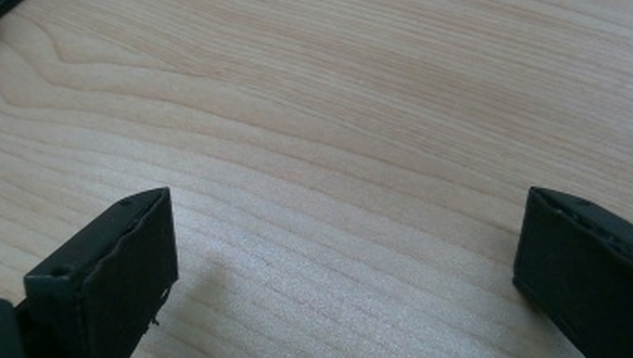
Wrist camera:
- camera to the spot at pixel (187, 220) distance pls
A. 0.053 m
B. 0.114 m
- B
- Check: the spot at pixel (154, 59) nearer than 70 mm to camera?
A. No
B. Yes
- A
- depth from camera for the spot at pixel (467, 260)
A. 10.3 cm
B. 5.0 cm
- A
